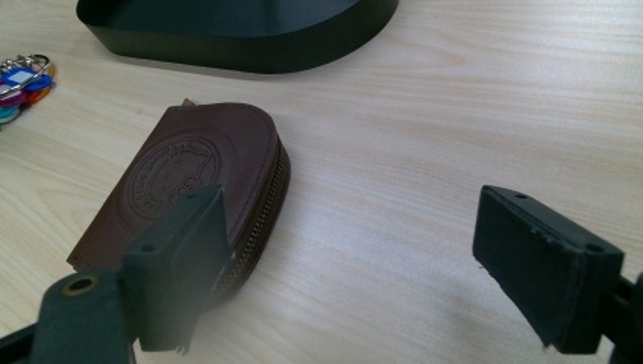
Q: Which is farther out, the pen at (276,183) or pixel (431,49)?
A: There isn't a pen in this view.
